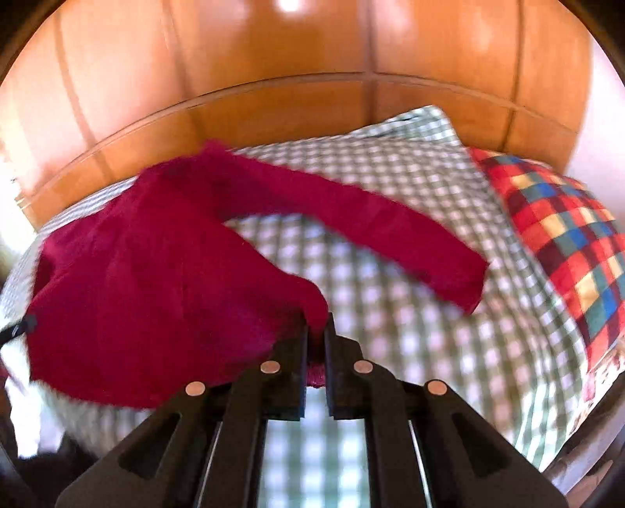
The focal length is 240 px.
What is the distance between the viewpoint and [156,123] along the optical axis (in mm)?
407

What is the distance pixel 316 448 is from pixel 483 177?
1.546 ft

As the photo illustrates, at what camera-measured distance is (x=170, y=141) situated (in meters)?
0.449

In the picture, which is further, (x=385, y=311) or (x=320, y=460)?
(x=385, y=311)

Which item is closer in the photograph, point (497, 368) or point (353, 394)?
point (353, 394)

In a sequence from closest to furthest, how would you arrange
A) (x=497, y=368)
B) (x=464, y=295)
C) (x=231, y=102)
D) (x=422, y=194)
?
(x=497, y=368), (x=464, y=295), (x=422, y=194), (x=231, y=102)

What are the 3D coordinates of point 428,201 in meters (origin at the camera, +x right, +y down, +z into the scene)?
(0.167, -0.083, 0.309)

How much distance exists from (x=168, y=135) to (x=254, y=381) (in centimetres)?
58.8

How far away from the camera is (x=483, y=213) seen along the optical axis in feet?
0.942

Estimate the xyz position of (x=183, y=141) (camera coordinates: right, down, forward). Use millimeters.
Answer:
(-302, -275, 456)

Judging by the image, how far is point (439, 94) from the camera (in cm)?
37.5

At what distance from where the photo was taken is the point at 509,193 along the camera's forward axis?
0.260 m

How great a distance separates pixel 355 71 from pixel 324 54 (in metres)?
0.069

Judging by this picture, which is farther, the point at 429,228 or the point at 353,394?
the point at 429,228

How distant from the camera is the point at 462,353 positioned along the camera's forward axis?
173 millimetres

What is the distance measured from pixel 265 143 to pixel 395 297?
430 millimetres

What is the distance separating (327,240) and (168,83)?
19.01 inches

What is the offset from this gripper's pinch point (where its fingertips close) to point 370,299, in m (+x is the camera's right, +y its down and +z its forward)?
(0.055, 0.003, 0.094)

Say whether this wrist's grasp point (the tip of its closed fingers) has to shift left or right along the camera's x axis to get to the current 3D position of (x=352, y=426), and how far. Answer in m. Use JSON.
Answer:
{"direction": "right", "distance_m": 0.030}

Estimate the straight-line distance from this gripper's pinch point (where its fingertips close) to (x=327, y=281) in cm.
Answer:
11.1

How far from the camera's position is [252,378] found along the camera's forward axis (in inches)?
2.78

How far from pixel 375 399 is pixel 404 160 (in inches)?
16.16

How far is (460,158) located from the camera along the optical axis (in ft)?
1.252

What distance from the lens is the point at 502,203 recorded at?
27.5 cm

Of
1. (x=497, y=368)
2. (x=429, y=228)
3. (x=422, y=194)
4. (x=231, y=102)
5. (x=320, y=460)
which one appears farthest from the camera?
(x=231, y=102)

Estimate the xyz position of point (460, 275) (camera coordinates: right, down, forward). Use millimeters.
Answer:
(154, 17, 215)

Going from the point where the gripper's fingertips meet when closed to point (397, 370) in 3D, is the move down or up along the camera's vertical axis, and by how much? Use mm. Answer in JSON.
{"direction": "down", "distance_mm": 56}
